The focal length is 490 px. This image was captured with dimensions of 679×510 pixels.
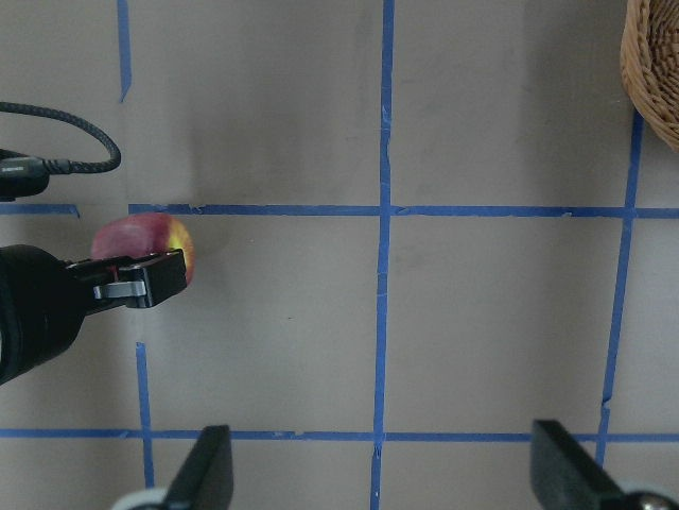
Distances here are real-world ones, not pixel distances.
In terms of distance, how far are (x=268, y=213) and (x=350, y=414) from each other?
225mm

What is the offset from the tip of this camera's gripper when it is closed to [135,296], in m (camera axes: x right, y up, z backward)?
(-0.150, 0.029, -0.171)

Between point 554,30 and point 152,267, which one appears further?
point 554,30

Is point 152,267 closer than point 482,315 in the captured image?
Yes

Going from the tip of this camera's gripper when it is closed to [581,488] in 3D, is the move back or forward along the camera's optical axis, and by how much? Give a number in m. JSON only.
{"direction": "back", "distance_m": 0.046}

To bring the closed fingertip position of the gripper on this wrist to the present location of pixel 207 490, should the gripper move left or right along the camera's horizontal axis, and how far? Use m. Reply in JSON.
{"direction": "left", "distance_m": 0.045}

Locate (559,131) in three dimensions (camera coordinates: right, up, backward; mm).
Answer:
(204, 116, -463)

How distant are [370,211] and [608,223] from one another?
231 mm

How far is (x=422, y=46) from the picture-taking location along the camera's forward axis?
0.451 meters

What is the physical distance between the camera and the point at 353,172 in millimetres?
471

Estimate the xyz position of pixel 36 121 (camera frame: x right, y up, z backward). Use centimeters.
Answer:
(-29.0, 12.6, -46.6)

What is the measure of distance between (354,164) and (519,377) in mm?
274

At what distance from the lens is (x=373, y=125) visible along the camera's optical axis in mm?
463

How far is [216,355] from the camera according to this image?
505 mm

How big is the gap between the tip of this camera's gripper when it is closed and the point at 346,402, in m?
0.365

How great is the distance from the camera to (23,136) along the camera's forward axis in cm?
46.9

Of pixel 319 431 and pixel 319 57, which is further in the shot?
pixel 319 431

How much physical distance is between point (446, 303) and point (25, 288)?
0.356m

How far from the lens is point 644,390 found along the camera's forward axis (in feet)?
1.667

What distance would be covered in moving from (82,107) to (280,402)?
0.346m

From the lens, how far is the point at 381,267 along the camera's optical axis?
1.598 ft

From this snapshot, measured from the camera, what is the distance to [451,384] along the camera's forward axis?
50.8 centimetres

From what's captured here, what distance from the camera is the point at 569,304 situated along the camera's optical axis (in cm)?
49.3

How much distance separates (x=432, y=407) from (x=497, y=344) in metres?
0.093

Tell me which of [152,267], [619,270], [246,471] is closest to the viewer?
[152,267]

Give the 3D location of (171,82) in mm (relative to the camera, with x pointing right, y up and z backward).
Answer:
(-159, 160, -459)

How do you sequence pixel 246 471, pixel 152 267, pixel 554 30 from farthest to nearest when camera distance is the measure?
pixel 246 471
pixel 554 30
pixel 152 267
